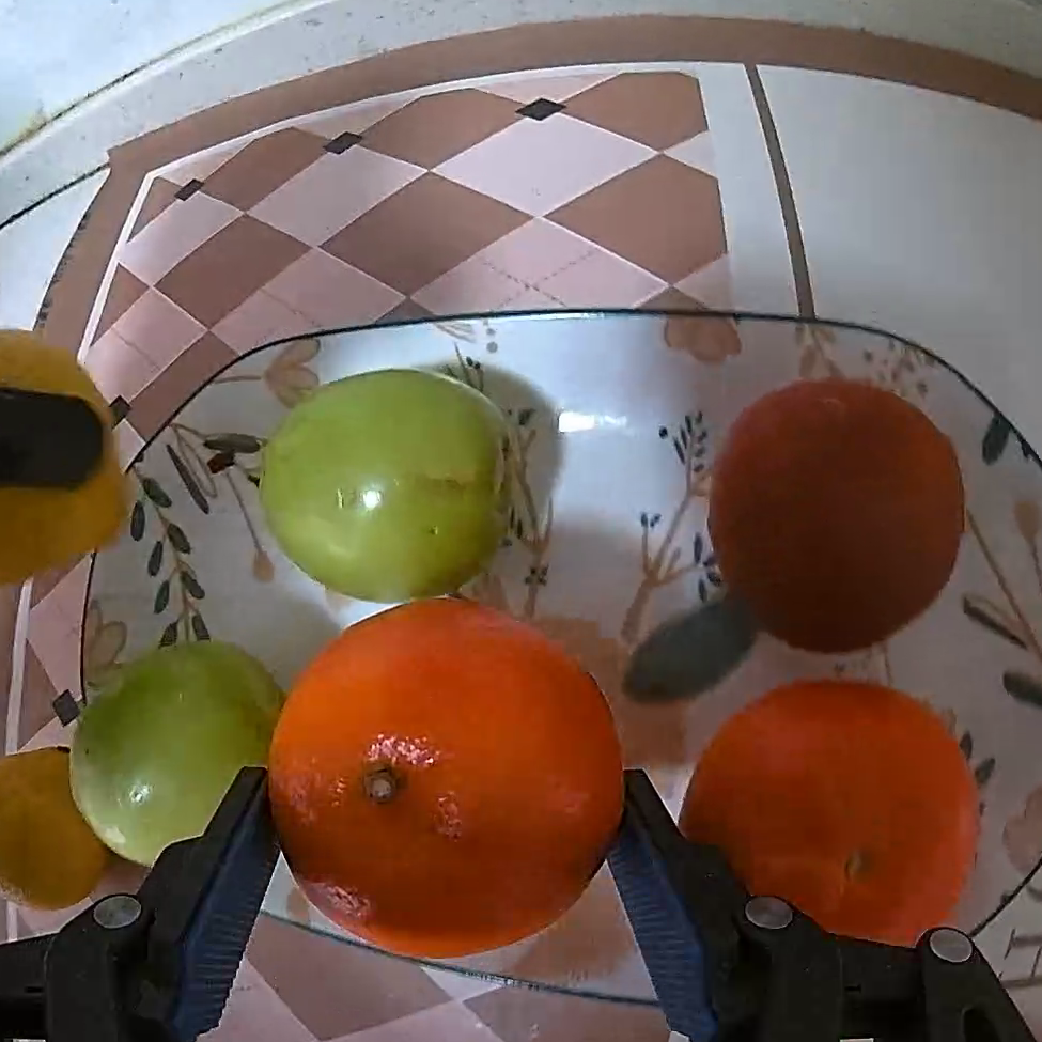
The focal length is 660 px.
I'm about to grab the orange at (447,761). How wide is it? Report lengths in cm.
The orange at (447,761) has a width of 5.6 centimetres.
Quick one: depth of the orange at (447,761)? Report lengths in cm.
In camera coordinates, the orange at (447,761) has a depth of 9.0 centimetres.
Compute the norm of the vector from the oval patterned plate at (619,408) to the orange at (447,761). Report lengths in cm.
The actual distance between the oval patterned plate at (619,408) and the orange at (447,761) is close to 10.9 centimetres.
